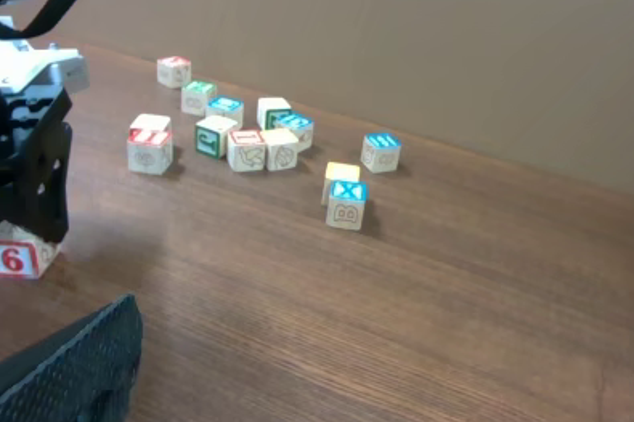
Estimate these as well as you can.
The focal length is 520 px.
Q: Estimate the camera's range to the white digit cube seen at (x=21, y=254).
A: 325 mm
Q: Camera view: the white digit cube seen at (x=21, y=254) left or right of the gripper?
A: Left
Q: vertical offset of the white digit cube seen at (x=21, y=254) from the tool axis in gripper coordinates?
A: Down by 131 mm
